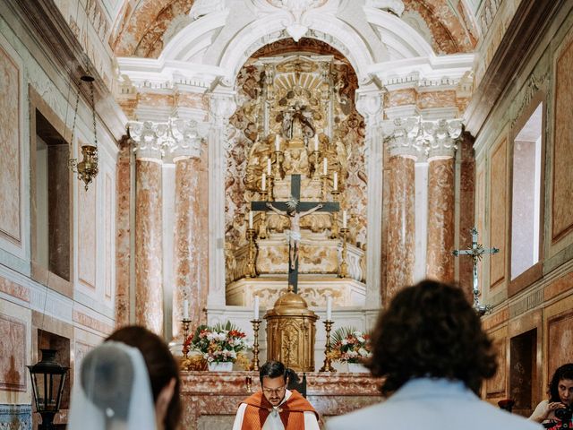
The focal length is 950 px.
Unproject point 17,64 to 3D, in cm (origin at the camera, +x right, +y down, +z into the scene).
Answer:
(-263, -147, 925)

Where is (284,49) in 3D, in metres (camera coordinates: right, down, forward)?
(-0.04, -2.84, 16.25)

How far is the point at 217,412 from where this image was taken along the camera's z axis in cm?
1125

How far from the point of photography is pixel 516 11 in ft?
32.9

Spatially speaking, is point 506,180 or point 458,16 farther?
point 458,16

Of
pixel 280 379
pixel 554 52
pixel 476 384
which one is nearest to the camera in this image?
pixel 476 384

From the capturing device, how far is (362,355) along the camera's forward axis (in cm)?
1173

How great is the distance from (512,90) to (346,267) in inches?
180

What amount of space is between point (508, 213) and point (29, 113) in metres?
5.50

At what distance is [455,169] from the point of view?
13.8 meters

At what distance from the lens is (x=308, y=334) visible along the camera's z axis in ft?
40.1

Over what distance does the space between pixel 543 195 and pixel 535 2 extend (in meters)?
1.88

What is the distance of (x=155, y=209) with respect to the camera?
45.5ft

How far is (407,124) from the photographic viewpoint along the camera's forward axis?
45.0 ft

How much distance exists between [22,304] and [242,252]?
626 cm

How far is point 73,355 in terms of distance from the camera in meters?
11.3

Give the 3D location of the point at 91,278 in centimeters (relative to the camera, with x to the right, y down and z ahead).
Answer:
(-254, 82, 1236)

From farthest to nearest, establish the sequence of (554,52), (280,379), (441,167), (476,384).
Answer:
(441,167) → (554,52) → (280,379) → (476,384)

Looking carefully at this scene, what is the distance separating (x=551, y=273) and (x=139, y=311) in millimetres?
6602

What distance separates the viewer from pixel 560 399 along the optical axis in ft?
21.0

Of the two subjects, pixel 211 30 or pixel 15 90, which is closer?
pixel 15 90

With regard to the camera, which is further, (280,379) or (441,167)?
(441,167)

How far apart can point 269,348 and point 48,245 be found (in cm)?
314
